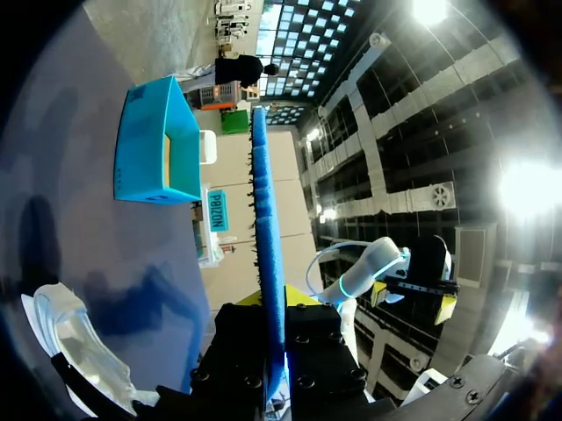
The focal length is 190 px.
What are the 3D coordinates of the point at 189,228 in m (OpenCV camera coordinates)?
(-0.466, 0.070, 0.881)

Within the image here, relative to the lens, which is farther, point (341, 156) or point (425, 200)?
point (341, 156)

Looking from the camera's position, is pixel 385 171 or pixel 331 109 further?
pixel 331 109

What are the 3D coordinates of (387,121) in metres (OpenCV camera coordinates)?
(2.836, -2.451, 3.809)

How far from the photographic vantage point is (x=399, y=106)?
3.292 meters

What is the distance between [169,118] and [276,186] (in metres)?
2.039

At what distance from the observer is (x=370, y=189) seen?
5123mm

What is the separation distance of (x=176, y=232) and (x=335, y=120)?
22.727 ft

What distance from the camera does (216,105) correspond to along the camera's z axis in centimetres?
302.5

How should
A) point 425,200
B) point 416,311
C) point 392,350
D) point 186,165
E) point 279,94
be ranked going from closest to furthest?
point 186,165, point 425,200, point 416,311, point 392,350, point 279,94

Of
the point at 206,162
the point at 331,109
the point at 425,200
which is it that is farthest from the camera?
the point at 331,109

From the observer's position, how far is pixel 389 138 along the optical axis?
411.4 centimetres

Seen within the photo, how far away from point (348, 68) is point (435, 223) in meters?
5.441

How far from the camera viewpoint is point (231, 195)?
2376 mm

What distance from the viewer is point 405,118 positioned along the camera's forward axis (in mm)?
3239

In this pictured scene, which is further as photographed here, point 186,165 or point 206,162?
point 206,162

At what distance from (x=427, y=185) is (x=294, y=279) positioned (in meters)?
3.697

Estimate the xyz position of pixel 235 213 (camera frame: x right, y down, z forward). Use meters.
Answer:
(-0.553, -0.018, 2.316)

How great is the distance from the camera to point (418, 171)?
134.89 inches

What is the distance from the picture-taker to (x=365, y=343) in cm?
514.8

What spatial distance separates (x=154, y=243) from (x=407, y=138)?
5.095 metres

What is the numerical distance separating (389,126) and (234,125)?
15.092 ft

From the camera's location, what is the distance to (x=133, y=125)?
0.293 metres
